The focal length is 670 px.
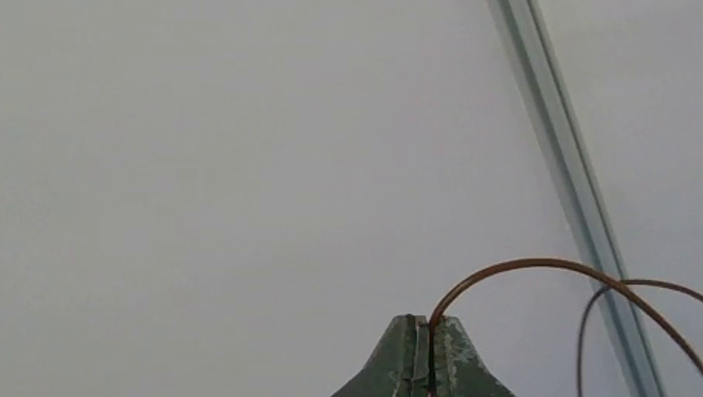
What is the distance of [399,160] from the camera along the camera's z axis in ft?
1.573

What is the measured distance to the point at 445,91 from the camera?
52.0 centimetres

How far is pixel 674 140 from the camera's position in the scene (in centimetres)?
55.3

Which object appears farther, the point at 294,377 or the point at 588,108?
the point at 588,108

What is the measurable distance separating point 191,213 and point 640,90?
1.278 ft

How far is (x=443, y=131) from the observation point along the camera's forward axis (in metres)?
0.515

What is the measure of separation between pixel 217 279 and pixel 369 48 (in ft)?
0.636

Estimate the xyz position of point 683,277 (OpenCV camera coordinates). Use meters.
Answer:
(0.332, 0.078, 0.624)

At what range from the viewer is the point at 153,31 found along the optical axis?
362 mm

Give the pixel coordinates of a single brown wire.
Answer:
(545, 263)

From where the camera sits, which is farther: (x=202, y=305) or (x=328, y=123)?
(x=328, y=123)

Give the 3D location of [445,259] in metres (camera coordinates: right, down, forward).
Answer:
(0.072, 0.047, 0.508)

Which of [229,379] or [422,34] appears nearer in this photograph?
[229,379]

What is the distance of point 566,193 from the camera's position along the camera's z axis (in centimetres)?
62.3

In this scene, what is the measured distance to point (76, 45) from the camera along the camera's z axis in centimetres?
33.7

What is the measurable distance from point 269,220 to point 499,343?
0.255m

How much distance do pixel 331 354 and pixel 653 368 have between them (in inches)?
18.11

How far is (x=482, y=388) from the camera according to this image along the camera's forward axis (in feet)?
0.306
